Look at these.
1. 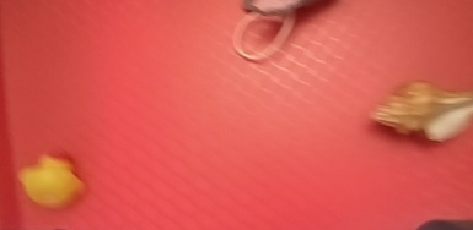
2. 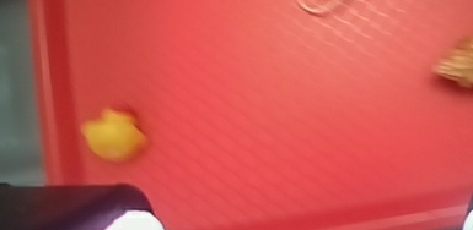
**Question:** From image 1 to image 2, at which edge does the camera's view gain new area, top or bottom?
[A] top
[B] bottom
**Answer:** [B] bottom

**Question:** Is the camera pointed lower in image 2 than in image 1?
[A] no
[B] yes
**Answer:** [B] yes

